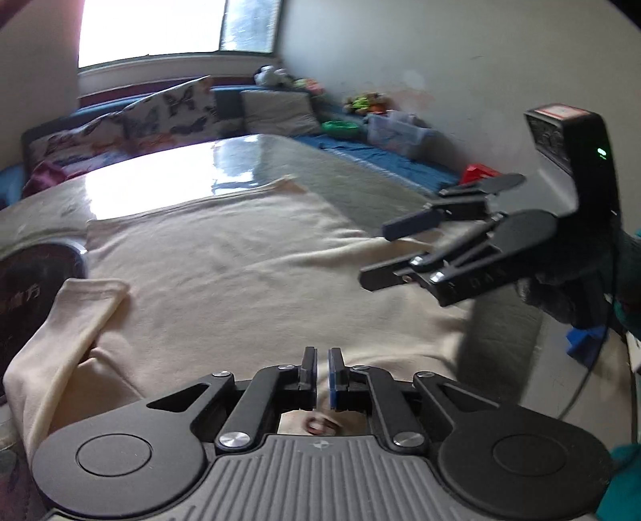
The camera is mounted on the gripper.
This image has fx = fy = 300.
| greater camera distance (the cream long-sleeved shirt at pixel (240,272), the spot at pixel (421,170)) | the spot at pixel (421,170) |
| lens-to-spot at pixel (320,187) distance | 430 millimetres |
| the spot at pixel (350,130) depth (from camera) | 1961 millimetres |
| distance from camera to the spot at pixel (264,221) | 317 millimetres |
